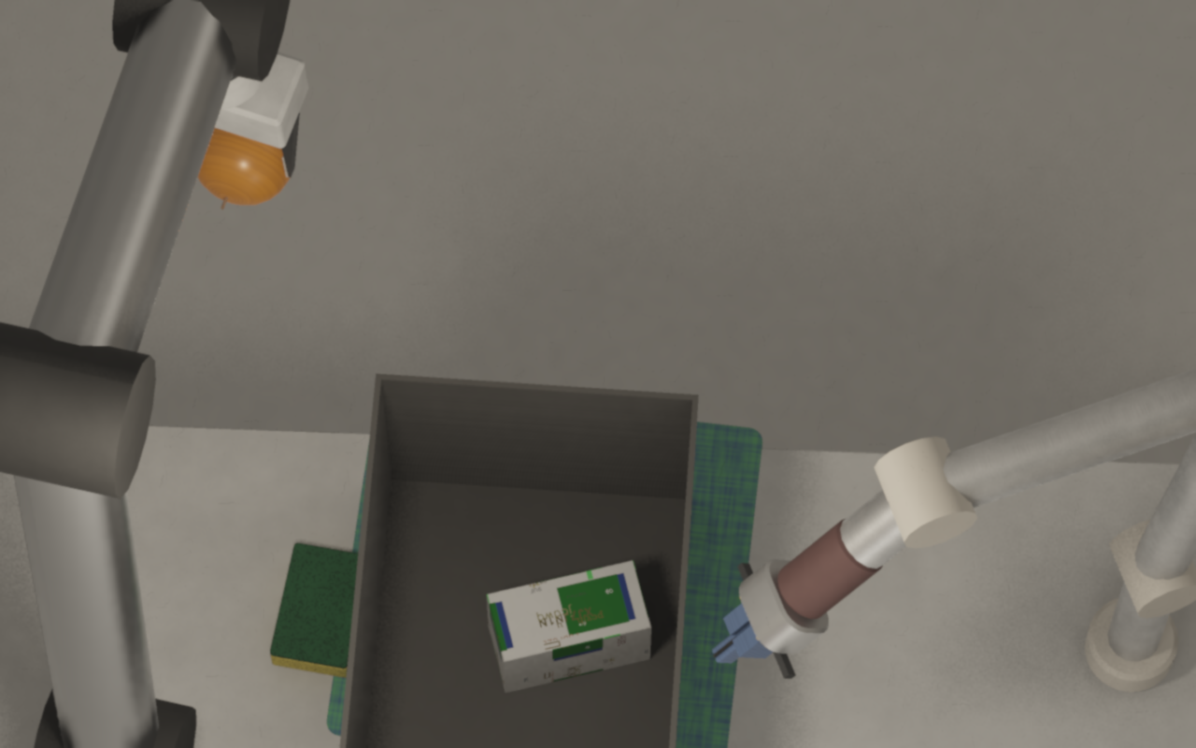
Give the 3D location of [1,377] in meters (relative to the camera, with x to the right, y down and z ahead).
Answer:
(-0.400, 0.002, 3.037)

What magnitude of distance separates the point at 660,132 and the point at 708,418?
1.072 ft

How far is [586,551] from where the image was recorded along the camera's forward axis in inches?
150.21

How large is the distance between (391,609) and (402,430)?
0.528 feet

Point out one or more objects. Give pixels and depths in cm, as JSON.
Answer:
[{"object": "sponge", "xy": [316, 611], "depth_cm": 376.5}]

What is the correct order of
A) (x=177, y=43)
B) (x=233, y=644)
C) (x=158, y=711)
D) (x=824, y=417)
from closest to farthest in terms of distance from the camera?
1. (x=177, y=43)
2. (x=158, y=711)
3. (x=233, y=644)
4. (x=824, y=417)

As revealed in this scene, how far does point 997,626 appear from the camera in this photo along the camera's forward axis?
3794 mm

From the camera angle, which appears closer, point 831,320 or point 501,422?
point 501,422

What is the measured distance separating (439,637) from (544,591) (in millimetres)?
119

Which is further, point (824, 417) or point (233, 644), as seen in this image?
point (824, 417)

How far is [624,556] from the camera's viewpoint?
3813 mm

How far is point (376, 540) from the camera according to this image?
3.704m

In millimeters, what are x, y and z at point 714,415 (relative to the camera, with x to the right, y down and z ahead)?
(118, 42, 4609)

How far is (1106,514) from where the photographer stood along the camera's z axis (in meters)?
3.834

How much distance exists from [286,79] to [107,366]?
1.375ft

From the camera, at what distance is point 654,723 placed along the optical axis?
375.6 centimetres

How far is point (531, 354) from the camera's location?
4.634 meters

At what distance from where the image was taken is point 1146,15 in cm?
479.0
